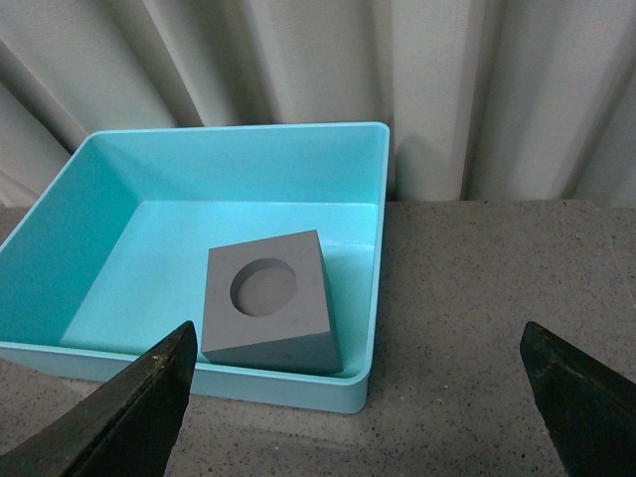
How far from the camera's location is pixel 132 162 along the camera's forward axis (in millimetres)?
442

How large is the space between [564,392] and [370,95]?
348 mm

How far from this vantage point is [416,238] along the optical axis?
397mm

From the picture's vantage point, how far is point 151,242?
1.468 feet

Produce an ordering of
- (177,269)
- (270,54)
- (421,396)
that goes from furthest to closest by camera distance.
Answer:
(177,269) > (270,54) > (421,396)

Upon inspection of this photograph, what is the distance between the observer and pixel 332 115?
1.259ft

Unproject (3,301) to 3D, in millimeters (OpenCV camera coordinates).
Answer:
(-265, 49, 329)

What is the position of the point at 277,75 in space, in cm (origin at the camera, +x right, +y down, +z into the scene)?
(-3.6, -15.0, 35.1)

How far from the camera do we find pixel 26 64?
1.151 ft

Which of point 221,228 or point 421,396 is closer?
point 421,396

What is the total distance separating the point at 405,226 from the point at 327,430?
212 millimetres

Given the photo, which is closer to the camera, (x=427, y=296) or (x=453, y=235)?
(x=427, y=296)

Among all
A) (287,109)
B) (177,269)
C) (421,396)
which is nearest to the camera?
(421,396)

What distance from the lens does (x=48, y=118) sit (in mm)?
434

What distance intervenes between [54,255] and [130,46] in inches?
8.27

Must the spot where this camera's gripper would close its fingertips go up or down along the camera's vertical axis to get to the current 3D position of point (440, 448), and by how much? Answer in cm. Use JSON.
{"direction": "down", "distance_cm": 12.4}

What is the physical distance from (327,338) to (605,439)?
0.655ft

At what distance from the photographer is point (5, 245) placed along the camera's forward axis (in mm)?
331

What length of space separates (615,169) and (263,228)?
36.7cm

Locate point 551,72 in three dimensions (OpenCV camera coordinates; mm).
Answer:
(189, -139, 319)

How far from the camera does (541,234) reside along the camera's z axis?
1.245 ft

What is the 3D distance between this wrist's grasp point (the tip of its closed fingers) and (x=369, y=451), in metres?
0.23

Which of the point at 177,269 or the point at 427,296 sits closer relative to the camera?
the point at 427,296

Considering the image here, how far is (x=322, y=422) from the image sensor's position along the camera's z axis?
30.3 centimetres

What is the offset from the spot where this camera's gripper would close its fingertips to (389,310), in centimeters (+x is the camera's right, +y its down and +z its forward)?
(5.5, 3.8, 25.3)

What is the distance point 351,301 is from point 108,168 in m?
0.31

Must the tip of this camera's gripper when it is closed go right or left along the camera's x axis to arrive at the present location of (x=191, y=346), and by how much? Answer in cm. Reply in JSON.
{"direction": "left", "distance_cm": 3.9}
